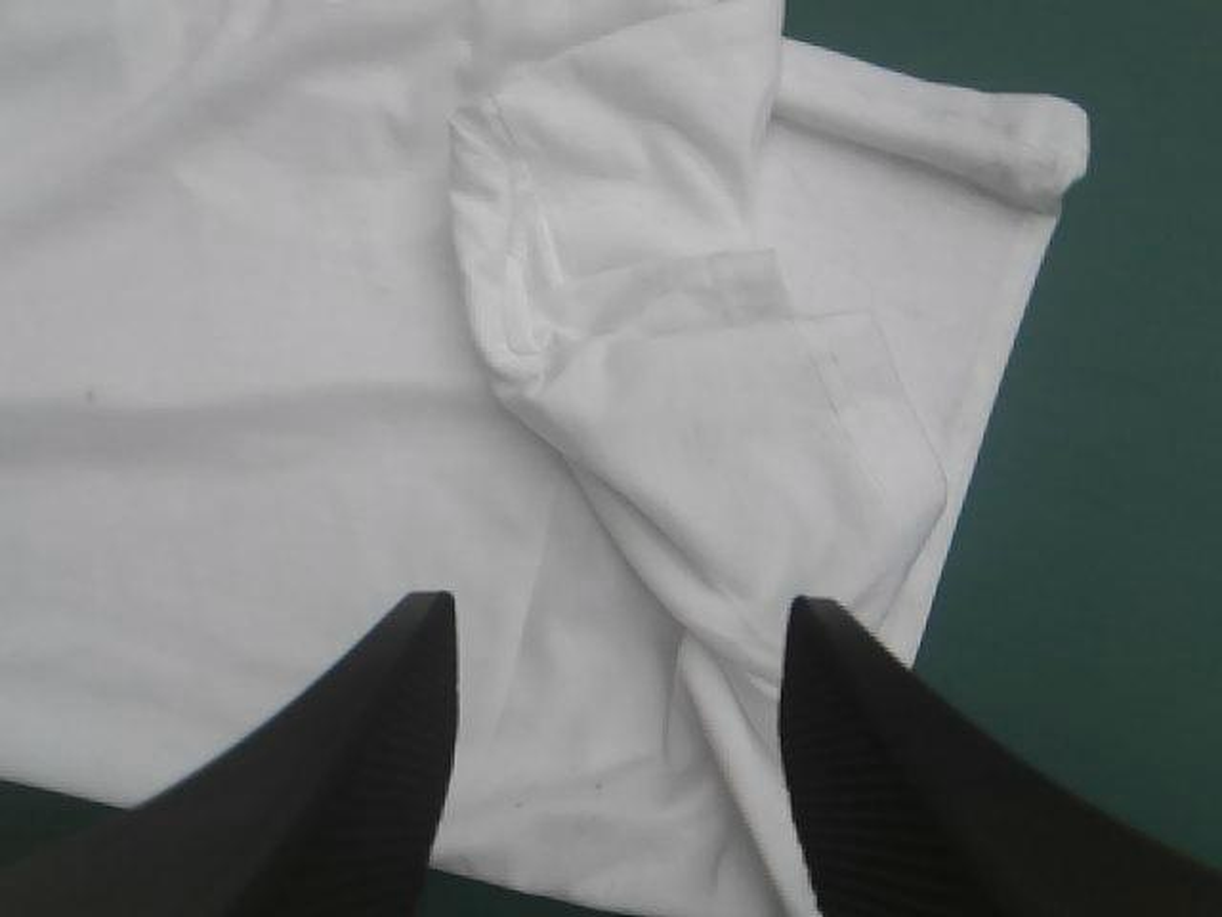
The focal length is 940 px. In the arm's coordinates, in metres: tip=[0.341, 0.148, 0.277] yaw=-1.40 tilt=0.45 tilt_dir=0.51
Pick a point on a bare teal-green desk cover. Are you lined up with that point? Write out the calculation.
Bare teal-green desk cover: at (1075, 631)
Going straight down, the gripper lands at: (702, 549)
Gap right in the image ≈ 0.116 m
Gap up in the image ≈ -0.022 m
Image right, in the arm's axes = (cos(yaw), sin(yaw)) = (cos(-1.40), sin(-1.40)) = (0.170, -0.985)
Image up, in the arm's axes = (-sin(yaw), cos(yaw)) = (0.985, 0.170)
Move = gap right * image right + gap up * image up = 0.116 * (0.170, -0.985) + (-0.022) * (0.985, 0.170) = (-0.002, -0.118) m
Goal = tip + move = (0.341, 0.148) + (-0.002, -0.118) = (0.339, 0.030) m
Length of the move = sqrt((-0.002)^2 + (-0.118)^2) = 0.118 m
Lined up (within 0.02 m)? 0.118 >= 0.02, so no
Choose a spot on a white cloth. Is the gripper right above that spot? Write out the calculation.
White cloth: at (739, 277)
Going straight down, the gripper lands at: (702, 549)
Gap right in the image ≈ 0.011 m
Gap up in the image ≈ 0.089 m
Image right, in the arm's axes = (cos(yaw), sin(yaw)) = (cos(-1.40), sin(-1.40)) = (0.170, -0.985)
Image up, in the arm's axes = (-sin(yaw), cos(yaw)) = (0.985, 0.170)
Move = gap right * image right + gap up * image up = 0.011 * (0.170, -0.985) + 0.089 * (0.985, 0.170) = (0.090, 0.004) m
Goal = tip + move = (0.341, 0.148) + (0.090, 0.004) = (0.431, 0.152) m
Length of the move = sqrt(0.090^2 + 0.004^2) = 0.090 m
Lined up (within 0.02 m)? 0.090 >= 0.02, so no
